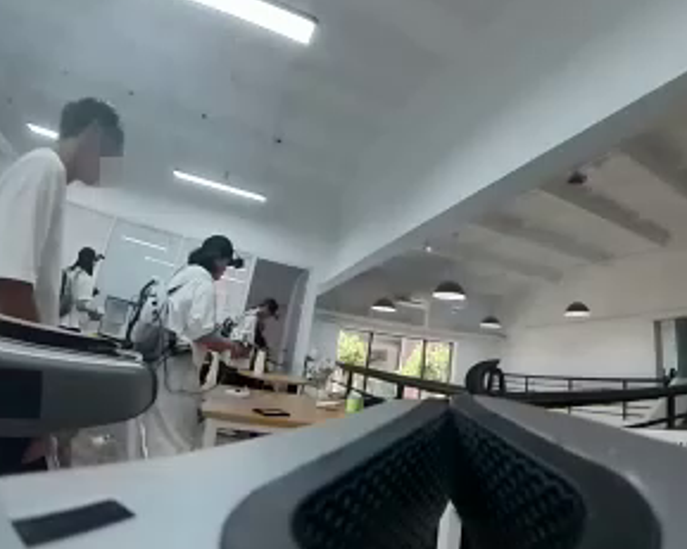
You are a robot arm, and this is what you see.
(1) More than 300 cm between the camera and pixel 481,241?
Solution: Yes
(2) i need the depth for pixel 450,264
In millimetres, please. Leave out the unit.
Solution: 7644
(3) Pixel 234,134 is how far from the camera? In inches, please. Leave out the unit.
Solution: 198.4
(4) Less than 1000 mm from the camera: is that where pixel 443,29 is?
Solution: No
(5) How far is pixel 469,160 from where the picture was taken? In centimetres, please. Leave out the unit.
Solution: 221.0
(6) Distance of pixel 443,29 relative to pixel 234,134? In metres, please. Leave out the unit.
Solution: 3.495
